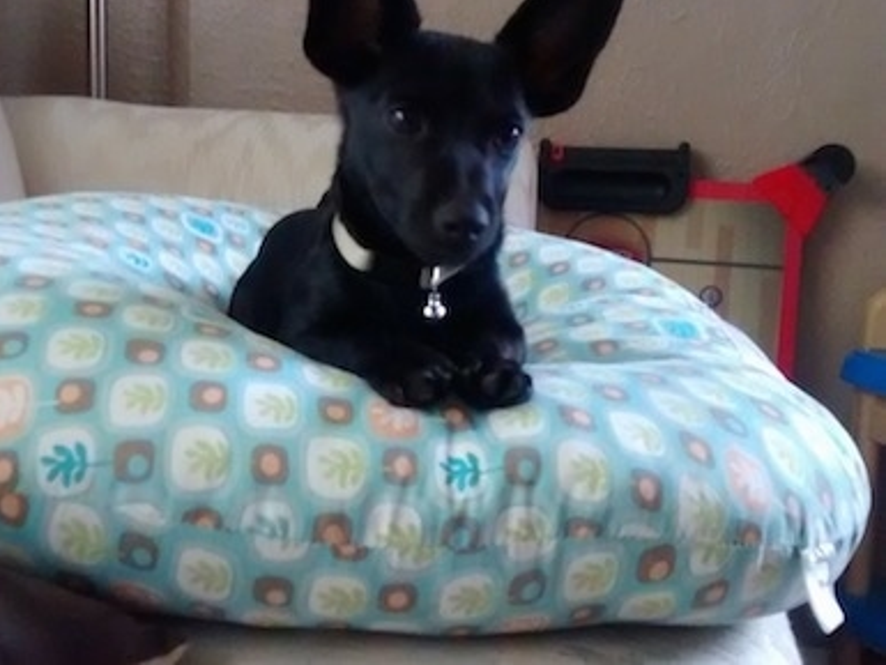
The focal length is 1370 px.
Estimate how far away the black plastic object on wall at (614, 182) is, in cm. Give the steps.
Edge pixels: (538, 176), (691, 179)
Physical span ≈ 23.5 cm
Apparent span = √((691 - 538)² + (179 - 176)²) = 153 px
Distance from the camera = focal length × physical span / apparent span = 1370 × 23.5 / 153 = 210.4 cm
